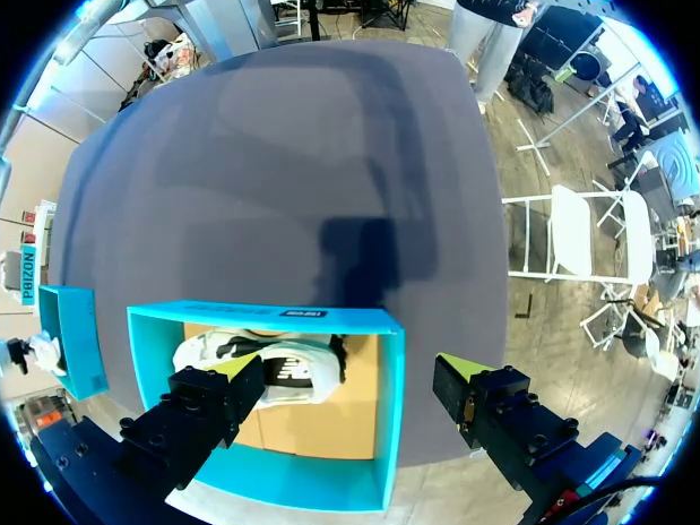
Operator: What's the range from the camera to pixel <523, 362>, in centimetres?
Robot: It's roughly 110.4 cm from the lens.
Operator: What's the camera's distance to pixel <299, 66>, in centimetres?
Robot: I'd say 40.5 cm.
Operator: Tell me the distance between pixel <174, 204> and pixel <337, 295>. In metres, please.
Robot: About 0.378 m, straight-line.
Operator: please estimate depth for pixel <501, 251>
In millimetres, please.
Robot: Around 369 mm.
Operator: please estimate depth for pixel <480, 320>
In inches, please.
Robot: Its depth is about 14.2 in.
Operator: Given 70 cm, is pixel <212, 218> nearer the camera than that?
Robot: yep
